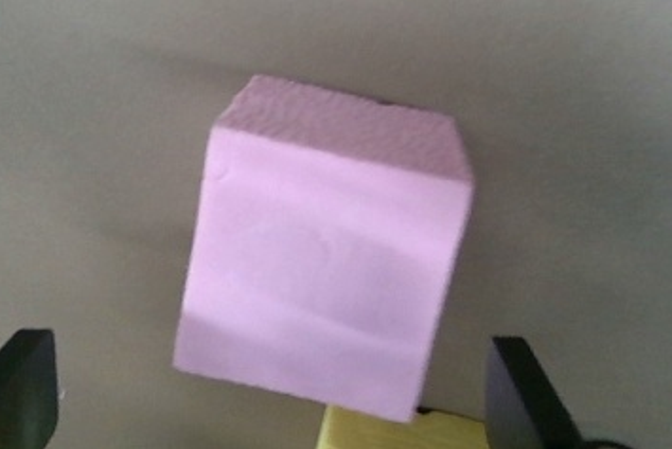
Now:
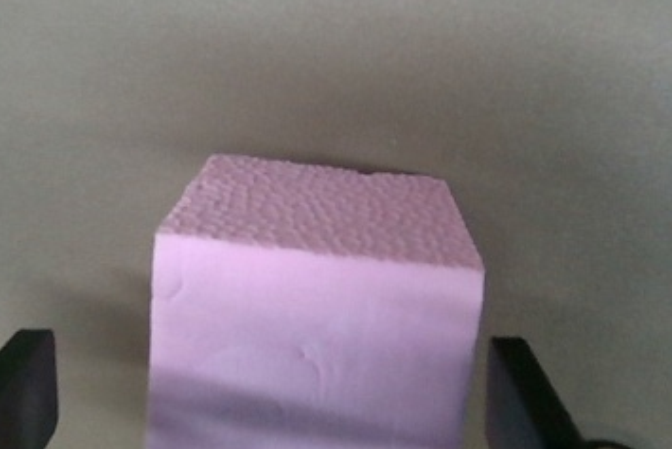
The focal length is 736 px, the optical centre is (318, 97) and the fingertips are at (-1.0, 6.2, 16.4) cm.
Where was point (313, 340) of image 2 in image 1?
[328, 225]
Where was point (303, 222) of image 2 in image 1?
[330, 133]
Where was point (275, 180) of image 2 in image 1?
[308, 100]
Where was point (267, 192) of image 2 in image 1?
[302, 107]
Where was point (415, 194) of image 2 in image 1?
[425, 124]
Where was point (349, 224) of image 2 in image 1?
[367, 139]
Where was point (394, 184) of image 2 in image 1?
[408, 115]
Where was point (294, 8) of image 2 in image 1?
out of view
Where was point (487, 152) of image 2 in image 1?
[489, 92]
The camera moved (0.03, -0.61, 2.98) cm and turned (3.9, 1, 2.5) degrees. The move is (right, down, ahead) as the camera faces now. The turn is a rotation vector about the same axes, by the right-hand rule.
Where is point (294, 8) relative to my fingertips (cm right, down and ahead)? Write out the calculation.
Match in image 1: out of view, so can't triangulate
Estimated depth ~ 18.2 cm
Right of the camera = (x - centre x) * depth / focal length = (294 - 318) * 18.2 / 736 = -0.6 cm
Down from the camera = (y - centre y) * depth / focal length = (8 - 97) * 18.2 / 736 = -2.2 cm
Offset = (right, down, depth) - fingertips = (-0.6, -2.2, 18.2) - (-1.0, 6.2, 16.4) = (0.4, -8.4, 1.8) cm
Between the fingers? no
